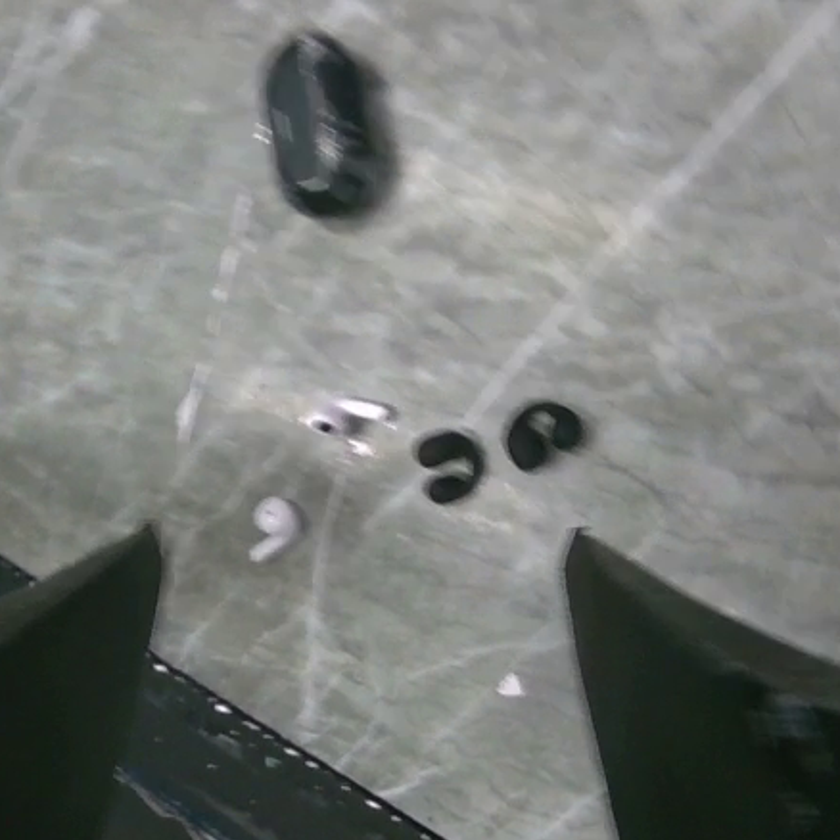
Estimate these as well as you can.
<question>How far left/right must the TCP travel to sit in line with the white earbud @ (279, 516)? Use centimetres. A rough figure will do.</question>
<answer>left by 4 cm</answer>
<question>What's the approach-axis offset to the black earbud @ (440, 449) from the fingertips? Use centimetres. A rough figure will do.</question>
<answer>10 cm</answer>
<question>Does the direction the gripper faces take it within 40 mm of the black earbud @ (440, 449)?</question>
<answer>no</answer>
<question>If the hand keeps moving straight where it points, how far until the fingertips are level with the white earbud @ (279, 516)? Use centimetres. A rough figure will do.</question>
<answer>9 cm</answer>
